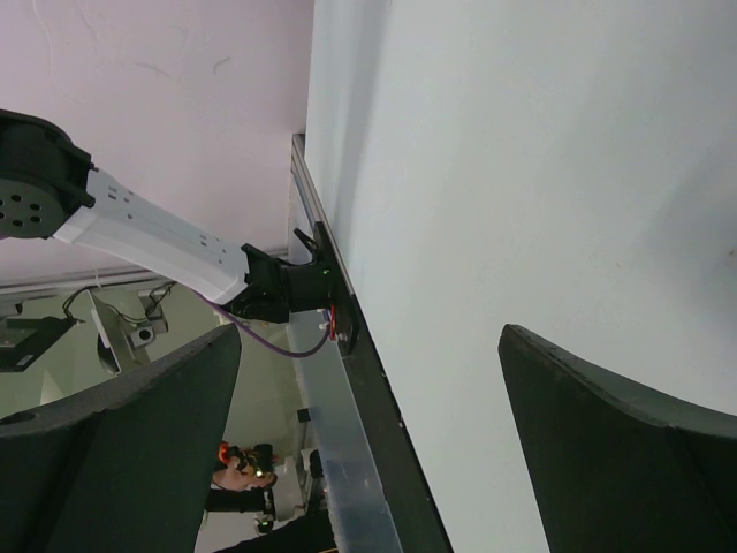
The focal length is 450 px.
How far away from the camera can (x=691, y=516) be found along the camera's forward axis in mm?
63

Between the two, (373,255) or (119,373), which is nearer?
(373,255)

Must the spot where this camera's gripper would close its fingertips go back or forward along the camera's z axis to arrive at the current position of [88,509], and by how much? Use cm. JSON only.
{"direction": "back", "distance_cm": 7.8}

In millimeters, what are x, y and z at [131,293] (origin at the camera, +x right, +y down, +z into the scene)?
(-521, 30, 964)

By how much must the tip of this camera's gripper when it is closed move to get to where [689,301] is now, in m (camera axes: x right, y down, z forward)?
(0.114, -0.009, 0.010)

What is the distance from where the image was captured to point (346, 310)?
574mm

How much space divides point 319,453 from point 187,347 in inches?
34.16

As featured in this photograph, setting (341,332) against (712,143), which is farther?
(341,332)

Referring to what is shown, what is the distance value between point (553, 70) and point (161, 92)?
0.633m

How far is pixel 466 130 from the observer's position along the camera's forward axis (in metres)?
0.282

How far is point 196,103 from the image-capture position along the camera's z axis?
2.268 feet

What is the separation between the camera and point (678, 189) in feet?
0.520

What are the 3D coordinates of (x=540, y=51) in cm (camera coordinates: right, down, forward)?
(8.0, -11.0, 21.4)

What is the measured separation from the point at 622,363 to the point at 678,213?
67 millimetres

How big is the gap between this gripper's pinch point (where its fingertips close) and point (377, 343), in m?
0.352

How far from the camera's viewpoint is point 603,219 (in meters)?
0.191

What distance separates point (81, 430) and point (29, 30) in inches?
28.01

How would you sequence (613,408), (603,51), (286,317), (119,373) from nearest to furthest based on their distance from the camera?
(613,408) < (603,51) < (286,317) < (119,373)

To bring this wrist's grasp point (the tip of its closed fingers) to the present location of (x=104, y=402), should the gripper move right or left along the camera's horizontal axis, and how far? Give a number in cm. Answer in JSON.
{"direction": "left", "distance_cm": 4.8}

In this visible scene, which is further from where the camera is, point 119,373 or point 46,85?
point 119,373

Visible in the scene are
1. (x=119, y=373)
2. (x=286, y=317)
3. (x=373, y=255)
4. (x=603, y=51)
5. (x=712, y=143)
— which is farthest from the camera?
(x=119, y=373)

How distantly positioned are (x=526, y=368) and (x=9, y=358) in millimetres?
933

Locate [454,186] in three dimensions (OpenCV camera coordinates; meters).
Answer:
(0.055, -0.063, 0.305)

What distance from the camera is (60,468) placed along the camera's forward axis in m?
0.065

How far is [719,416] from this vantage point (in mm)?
77

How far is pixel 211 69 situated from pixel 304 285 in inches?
13.99

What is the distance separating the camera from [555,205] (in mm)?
217
